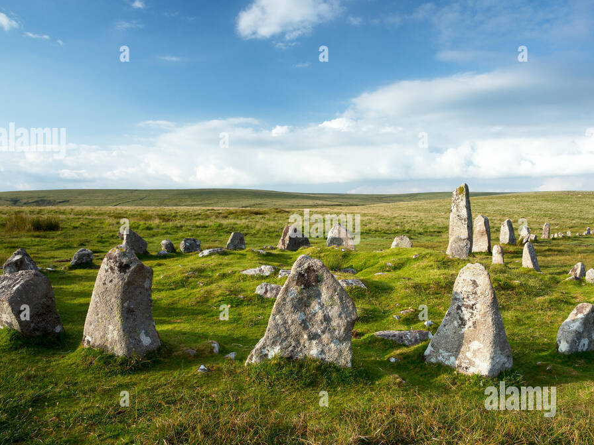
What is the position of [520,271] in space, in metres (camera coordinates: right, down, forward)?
(10.52, 2.32, 18.19)

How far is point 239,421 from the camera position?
596cm

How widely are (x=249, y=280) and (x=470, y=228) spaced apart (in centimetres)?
1344

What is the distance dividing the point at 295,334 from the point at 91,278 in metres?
14.5

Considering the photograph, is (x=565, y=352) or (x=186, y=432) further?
(x=565, y=352)

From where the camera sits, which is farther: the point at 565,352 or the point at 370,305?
the point at 370,305

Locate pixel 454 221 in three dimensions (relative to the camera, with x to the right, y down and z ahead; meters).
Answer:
(9.14, 0.00, 22.95)

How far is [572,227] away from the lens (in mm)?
47126

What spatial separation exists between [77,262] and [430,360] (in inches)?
770

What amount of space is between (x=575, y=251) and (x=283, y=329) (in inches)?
1064

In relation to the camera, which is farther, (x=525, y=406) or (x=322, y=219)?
(x=322, y=219)

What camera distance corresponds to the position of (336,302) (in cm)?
884

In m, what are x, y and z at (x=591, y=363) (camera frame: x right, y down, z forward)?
(7.12, 3.39, 9.04)

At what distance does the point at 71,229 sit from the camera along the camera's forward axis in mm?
37997

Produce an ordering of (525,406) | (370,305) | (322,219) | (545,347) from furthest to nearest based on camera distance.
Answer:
(322,219) → (370,305) → (545,347) → (525,406)

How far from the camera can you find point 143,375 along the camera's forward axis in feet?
28.2

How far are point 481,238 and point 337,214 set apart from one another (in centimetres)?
4252

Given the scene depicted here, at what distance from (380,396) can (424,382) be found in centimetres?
150

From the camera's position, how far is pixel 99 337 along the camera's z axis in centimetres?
932

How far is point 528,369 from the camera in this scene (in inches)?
348

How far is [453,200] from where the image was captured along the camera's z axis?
23799 millimetres

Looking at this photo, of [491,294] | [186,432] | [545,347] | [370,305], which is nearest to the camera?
[186,432]

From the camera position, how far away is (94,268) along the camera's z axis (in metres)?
21.8
